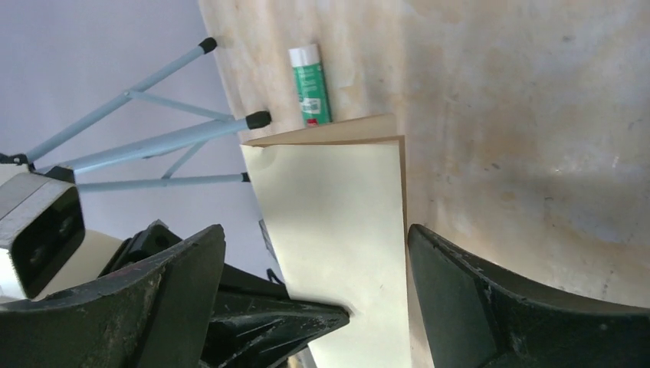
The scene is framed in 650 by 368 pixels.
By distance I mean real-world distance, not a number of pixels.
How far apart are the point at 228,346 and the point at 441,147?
0.161 metres

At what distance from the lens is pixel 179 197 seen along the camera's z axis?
2.227 feet

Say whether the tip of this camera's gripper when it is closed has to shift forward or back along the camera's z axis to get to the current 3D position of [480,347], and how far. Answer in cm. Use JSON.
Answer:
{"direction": "back", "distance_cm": 6.6}

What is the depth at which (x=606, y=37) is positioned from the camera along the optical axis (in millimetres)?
84

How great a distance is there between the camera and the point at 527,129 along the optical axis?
11.1cm

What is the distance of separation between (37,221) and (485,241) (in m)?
0.194

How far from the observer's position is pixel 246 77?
432mm

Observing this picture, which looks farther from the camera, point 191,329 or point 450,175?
point 450,175

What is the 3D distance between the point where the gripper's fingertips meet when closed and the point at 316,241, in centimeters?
1.4

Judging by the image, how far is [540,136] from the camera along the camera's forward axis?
0.108m

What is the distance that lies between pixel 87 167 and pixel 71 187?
0.971 feet

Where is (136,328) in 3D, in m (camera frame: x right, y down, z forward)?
(-0.045, 0.033, 0.077)

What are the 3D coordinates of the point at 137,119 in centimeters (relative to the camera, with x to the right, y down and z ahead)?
(-33.9, -12.0, 59.4)

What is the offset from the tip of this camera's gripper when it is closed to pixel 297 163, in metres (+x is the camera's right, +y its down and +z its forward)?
(-0.008, -0.030, -0.006)

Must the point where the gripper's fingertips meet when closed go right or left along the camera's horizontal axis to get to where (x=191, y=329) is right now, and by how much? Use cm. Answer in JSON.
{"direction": "left", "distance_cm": 4.1}

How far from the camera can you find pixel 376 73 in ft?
0.580

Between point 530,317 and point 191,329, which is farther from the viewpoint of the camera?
point 191,329

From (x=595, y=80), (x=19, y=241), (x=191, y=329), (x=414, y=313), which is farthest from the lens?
(x=414, y=313)

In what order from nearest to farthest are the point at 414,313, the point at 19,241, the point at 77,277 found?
the point at 19,241 → the point at 77,277 → the point at 414,313

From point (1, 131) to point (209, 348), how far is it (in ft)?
1.950

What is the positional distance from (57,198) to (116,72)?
52.0 centimetres

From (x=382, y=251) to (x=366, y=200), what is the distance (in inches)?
1.14

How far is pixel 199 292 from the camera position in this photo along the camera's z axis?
116 millimetres

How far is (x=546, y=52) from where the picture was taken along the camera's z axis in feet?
0.319

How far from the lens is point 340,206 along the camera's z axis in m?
0.148

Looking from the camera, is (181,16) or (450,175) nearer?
(450,175)

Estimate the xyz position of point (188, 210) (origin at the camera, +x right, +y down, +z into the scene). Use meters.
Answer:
(-0.287, 0.051, 0.693)
